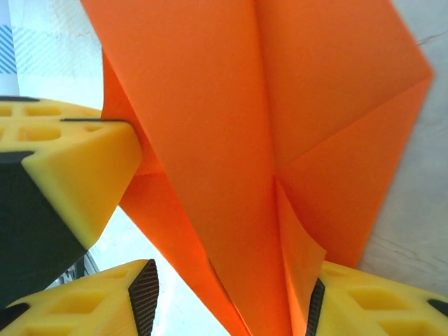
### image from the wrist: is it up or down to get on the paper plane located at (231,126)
up

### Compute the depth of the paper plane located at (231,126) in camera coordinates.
about 89 millimeters

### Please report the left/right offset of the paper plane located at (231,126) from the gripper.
2 millimeters to the right

